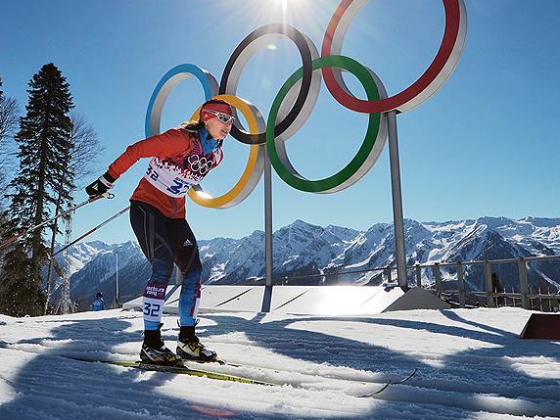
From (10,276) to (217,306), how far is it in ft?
44.7

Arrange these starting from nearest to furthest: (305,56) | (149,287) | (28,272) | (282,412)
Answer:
1. (282,412)
2. (149,287)
3. (305,56)
4. (28,272)

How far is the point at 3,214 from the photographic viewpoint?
22.6 meters

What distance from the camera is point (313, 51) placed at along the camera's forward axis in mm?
9544

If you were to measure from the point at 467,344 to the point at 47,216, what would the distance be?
20.8m

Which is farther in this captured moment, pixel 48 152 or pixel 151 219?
pixel 48 152

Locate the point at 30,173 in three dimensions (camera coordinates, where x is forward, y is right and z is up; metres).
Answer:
(21.30, -11.36, 1.67)

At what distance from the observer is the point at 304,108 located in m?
9.21

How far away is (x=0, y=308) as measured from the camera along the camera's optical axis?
75.6 feet

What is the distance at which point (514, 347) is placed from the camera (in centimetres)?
367

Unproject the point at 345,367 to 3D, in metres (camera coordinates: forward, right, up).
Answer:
(2.78, 0.38, -0.93)

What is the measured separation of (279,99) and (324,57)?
1.25 metres

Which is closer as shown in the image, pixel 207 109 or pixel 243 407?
pixel 243 407

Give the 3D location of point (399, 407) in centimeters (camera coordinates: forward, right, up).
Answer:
(192, 49, -80)

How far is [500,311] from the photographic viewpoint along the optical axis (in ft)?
22.5

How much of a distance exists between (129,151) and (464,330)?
143 inches

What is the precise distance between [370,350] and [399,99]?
5421 millimetres

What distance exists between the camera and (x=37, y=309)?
751 inches

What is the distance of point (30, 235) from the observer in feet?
63.9

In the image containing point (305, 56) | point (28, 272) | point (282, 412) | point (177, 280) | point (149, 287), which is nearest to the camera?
point (282, 412)

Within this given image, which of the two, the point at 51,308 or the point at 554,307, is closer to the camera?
the point at 554,307

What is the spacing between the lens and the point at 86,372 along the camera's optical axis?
2.69 meters

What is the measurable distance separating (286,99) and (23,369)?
788cm
